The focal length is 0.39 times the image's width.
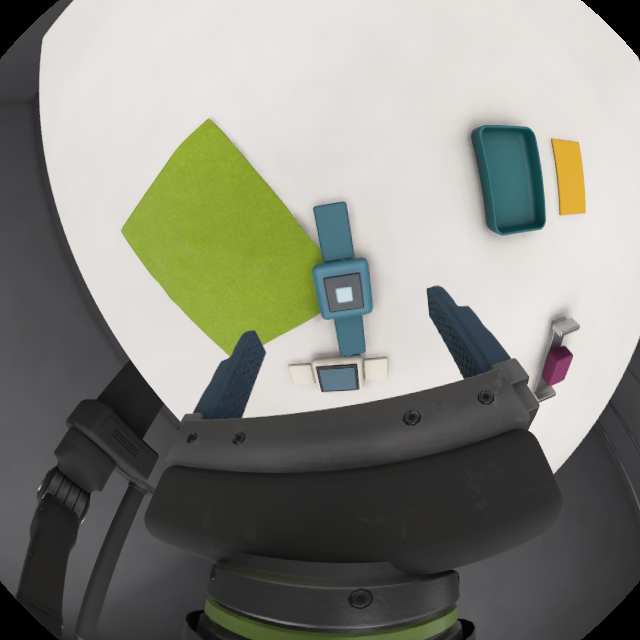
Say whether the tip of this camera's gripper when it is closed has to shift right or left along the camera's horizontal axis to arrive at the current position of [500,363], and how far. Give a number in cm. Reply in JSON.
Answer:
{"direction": "right", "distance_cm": 5.1}

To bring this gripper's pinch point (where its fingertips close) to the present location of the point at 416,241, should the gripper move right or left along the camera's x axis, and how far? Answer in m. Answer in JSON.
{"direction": "right", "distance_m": 0.072}

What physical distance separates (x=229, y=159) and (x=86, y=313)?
189.3 cm

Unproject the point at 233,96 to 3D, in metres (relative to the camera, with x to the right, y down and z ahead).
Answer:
(-0.074, -0.192, 0.143)

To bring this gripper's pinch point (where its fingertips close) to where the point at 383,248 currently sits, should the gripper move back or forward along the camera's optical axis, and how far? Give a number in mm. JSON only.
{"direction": "forward", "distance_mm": 53}

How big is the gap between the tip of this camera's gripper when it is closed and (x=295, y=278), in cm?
9.2

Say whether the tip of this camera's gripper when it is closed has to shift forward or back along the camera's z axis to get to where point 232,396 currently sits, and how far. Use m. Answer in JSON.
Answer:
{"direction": "back", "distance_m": 0.037}

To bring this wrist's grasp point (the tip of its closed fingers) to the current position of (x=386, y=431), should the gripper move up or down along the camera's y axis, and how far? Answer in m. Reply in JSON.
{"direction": "down", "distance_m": 0.026}

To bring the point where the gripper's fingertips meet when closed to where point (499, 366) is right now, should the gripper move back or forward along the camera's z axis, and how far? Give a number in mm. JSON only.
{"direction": "back", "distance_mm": 84}

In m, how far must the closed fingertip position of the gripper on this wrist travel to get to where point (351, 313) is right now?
0.07

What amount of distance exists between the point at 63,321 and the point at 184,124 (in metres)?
1.80

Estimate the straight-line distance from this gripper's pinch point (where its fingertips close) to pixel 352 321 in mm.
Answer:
89

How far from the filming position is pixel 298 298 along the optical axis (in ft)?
0.78

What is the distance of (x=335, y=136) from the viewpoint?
0.16 meters

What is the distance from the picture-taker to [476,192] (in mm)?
169

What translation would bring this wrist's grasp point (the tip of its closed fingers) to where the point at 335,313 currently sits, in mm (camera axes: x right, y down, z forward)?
(1, -8, 74)

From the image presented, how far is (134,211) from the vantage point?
0.651 feet

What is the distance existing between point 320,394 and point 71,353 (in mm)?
1799

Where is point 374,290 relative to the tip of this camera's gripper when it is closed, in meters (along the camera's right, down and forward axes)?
(0.038, -0.029, 0.074)

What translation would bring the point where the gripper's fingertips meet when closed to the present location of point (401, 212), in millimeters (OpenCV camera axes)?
(56, -93, 35)
